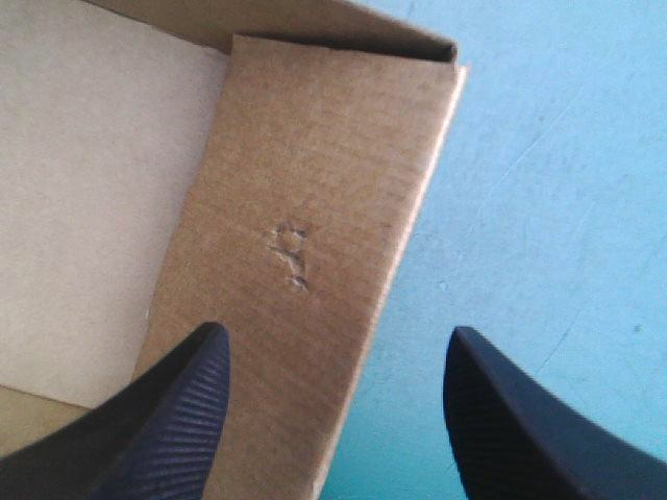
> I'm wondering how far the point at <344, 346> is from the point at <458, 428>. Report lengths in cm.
4.3 cm
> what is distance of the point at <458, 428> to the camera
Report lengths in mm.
111 mm
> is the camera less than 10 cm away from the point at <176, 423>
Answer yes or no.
Yes
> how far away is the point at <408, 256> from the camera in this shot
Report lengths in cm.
24.9 cm
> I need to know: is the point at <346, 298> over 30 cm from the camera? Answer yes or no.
No
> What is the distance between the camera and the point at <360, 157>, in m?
0.151 m
